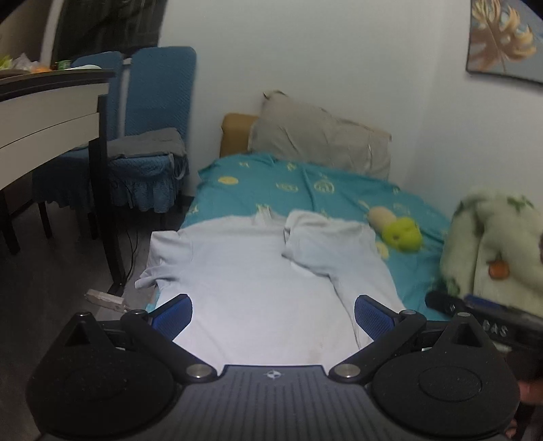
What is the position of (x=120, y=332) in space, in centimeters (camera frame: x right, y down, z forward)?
(-5.8, 3.7, 7.9)

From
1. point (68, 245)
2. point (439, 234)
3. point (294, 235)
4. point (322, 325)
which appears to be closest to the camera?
point (322, 325)

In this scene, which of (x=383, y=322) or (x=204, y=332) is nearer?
(x=383, y=322)

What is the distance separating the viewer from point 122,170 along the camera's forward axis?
0.881m

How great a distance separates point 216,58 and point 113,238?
1.003m

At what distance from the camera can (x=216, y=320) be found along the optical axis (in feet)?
1.239

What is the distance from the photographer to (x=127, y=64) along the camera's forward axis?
987 millimetres

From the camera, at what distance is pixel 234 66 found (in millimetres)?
1085

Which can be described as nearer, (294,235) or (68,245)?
(294,235)

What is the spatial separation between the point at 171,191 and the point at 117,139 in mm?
431

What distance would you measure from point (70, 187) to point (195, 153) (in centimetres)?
71.9

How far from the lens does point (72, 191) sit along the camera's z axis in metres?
0.905

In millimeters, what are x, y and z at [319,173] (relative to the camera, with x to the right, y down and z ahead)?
(195, -265, 1052)

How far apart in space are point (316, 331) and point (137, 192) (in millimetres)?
934

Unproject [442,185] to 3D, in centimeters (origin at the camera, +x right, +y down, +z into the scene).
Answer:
(88.8, -26.4, 110.3)

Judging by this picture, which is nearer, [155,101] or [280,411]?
[280,411]

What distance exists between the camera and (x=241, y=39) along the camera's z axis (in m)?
1.004

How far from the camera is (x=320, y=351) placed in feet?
1.163

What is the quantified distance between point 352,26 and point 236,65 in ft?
2.174

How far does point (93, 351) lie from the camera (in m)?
0.056

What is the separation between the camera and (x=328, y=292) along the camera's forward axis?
46.8 cm

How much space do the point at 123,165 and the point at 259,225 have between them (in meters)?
0.680

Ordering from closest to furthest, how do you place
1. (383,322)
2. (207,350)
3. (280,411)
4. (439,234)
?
1. (280,411)
2. (383,322)
3. (207,350)
4. (439,234)
